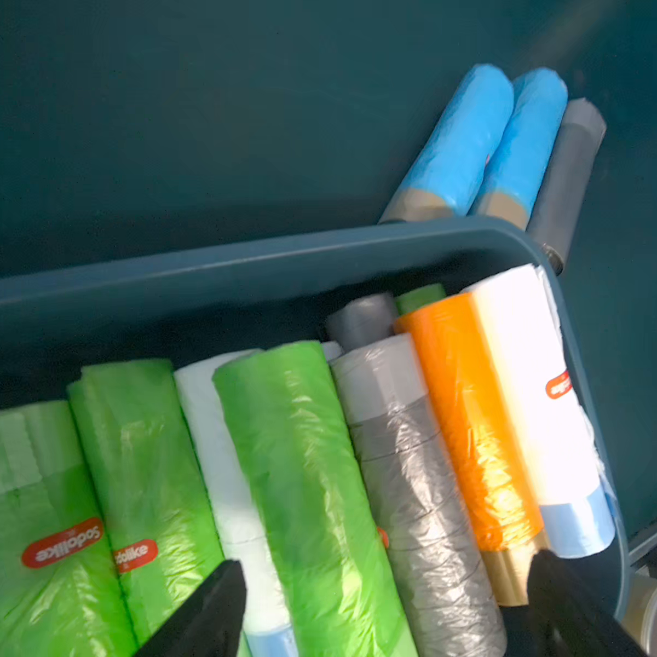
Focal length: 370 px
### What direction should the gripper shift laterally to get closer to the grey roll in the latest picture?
Right

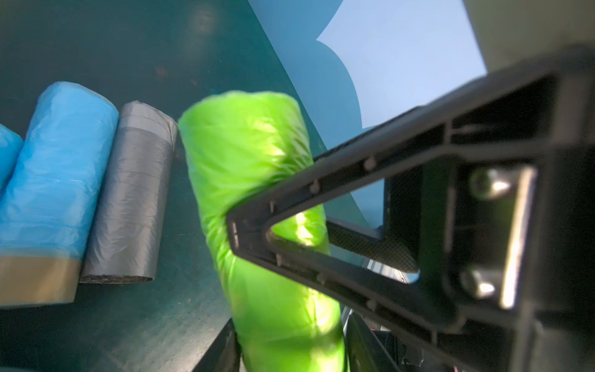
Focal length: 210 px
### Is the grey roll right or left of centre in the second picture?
Left

